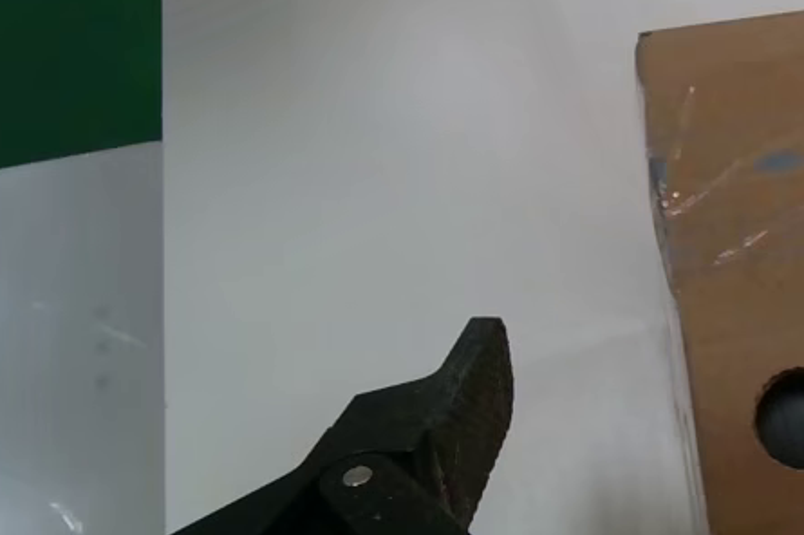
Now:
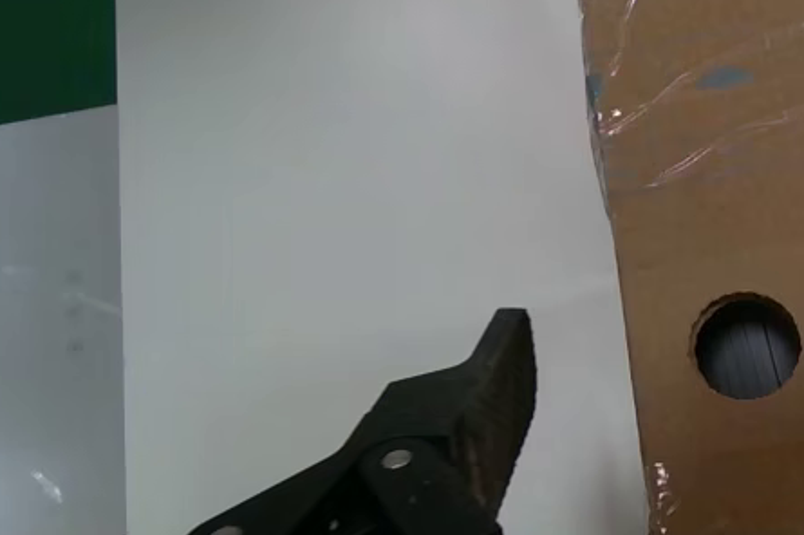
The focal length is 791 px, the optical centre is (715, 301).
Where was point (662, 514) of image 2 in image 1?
out of view
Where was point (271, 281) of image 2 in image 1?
[307, 323]
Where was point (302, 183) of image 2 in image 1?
[338, 227]
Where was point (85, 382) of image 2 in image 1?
[110, 415]
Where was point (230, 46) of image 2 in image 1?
[268, 94]
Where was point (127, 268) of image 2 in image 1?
[168, 310]
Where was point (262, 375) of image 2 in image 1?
[298, 415]
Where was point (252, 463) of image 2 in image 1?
hidden
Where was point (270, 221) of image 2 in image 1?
[306, 264]
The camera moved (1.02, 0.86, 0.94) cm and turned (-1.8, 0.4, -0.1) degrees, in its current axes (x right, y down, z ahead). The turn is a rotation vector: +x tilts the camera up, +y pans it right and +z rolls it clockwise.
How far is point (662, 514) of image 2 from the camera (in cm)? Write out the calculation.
In image 1: out of view, so can't triangulate
Estimated depth ≈ 13.4 cm
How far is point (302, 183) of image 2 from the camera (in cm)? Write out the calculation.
In image 1: (338, 227)
Lens distortion: small
Without the rotation = (338, 227) rotated by (1.8, -0.4, 0.1) degrees = (330, 201)
Parallax in x = 330 - 302 = 28 px
Pixels from centre = 330 - 715 = -385 px
Depth = (focal length · move right - pixels from centre · move ahead) / parallax = (791 · 1.02 - (-385) · 0.94) / 28 = (806.82 - (-361.9)) / 28 = 1168.72 / 28 = 41.7 cm
